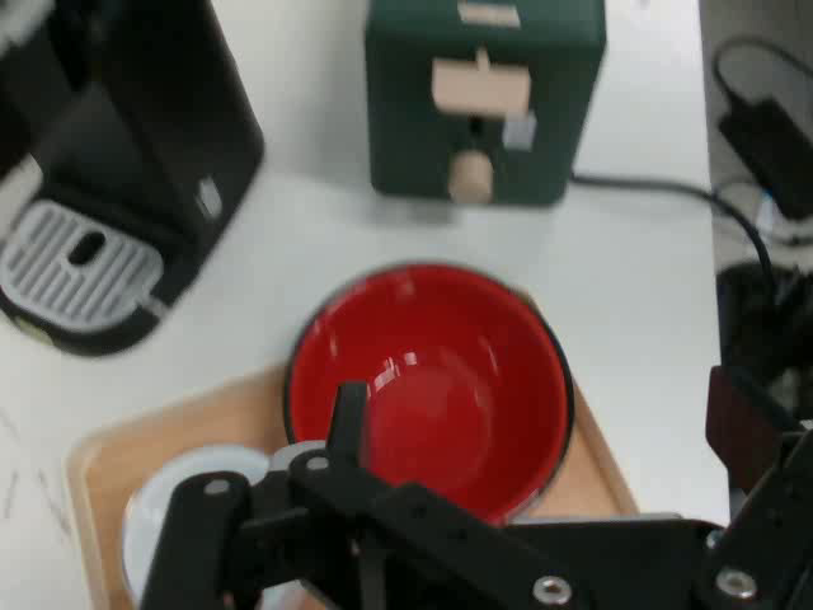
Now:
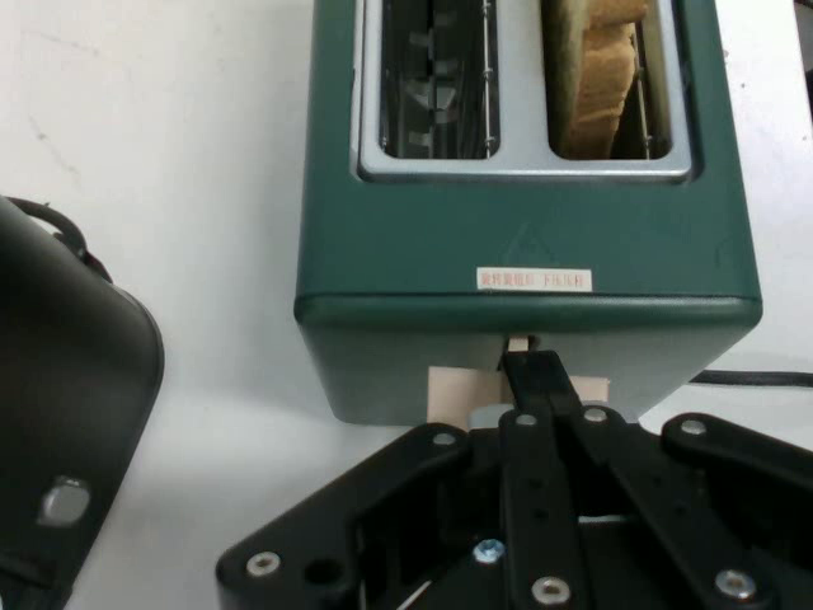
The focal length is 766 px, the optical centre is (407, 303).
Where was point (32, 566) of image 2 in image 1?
[186, 232]
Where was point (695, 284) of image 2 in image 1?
[573, 25]
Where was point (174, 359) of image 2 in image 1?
[270, 151]
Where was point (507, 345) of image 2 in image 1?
[476, 61]
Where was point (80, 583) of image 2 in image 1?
[207, 266]
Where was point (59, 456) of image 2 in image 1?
[211, 162]
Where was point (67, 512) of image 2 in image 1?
[211, 207]
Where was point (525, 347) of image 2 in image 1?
[484, 59]
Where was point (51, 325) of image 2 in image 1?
[219, 73]
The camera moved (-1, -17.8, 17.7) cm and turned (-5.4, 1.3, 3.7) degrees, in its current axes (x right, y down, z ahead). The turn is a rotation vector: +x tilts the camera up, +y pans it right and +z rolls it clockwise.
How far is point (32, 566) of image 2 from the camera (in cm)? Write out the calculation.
In image 1: (186, 232)
Lens distortion: small
Corrected for the turn = (186, 232) rotated by (5.4, -1.3, -3.7) degrees = (158, 173)
Shift in y = 173 - 566 = -393 px
Pixels from centre = 173 - 303 = -130 px
Depth = (focal length * move down - pixels from centre * move ahead) / shift = (766 * (-17.8) - (-130) * 17.7) / (-393) = (-13634.8 - (-2301)) / (-393) = -11333.8 / (-393) = 28.8 cm
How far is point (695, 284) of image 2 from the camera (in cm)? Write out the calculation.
In image 1: (573, 25)
Lens distortion: small
Corrected for the turn = (573, 25) rotated by (5.4, -1.3, -3.7) degrees = (540, -68)
Shift in y = -68 - 284 = -352 px
Pixels from centre = -68 - 303 = -371 px
Depth = (focal length * move down - pixels from centre * move ahead) / shift = (766 * (-17.8) - (-371) * 17.7) / (-352) = (-13634.8 - (-6566.7)) / (-352) = -7068.1 / (-352) = 20.1 cm
